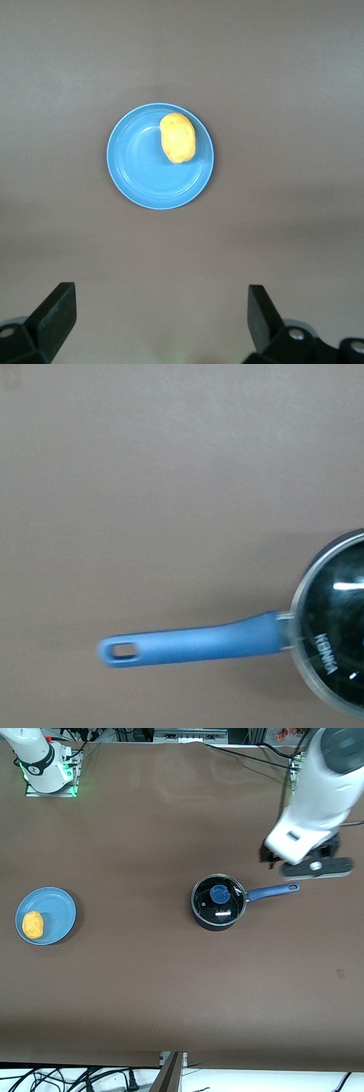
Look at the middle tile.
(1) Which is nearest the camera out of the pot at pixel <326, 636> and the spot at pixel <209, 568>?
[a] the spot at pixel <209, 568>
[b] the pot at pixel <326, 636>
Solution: b
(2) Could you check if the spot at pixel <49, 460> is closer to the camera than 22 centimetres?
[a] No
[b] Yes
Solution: a
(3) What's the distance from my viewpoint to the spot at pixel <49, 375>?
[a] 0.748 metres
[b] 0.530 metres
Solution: b
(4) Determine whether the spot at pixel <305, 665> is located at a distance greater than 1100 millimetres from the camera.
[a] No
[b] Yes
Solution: a
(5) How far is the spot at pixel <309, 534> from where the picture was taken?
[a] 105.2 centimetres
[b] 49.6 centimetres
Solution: b
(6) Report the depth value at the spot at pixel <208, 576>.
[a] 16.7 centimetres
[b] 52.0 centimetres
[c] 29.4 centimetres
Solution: b
